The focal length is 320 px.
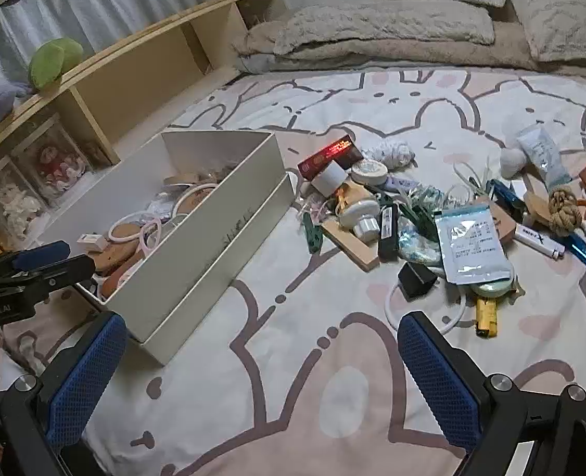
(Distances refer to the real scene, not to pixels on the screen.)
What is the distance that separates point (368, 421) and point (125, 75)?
1.170 m

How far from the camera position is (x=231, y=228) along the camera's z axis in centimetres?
38.1

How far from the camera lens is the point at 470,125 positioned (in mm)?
467

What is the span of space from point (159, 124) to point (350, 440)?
3.012 ft

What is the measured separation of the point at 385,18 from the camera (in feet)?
2.363

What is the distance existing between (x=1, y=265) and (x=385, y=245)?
0.389 metres

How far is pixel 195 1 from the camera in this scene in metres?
1.088

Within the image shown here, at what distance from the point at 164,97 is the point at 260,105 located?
0.516 m

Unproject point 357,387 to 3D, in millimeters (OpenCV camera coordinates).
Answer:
(58, 130, 255)

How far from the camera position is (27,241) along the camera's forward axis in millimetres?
592

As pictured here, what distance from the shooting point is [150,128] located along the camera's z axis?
2.806 ft

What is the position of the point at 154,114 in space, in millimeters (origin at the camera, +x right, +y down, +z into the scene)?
(-473, -426, 974)

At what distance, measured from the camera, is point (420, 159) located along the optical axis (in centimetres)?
45.1

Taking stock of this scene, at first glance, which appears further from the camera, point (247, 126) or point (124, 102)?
point (124, 102)

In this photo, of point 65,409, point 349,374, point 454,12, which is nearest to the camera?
point 65,409

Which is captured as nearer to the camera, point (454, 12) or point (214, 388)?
point (214, 388)

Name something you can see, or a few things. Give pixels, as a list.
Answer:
- white ring (455, 314)

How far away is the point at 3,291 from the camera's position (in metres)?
0.141
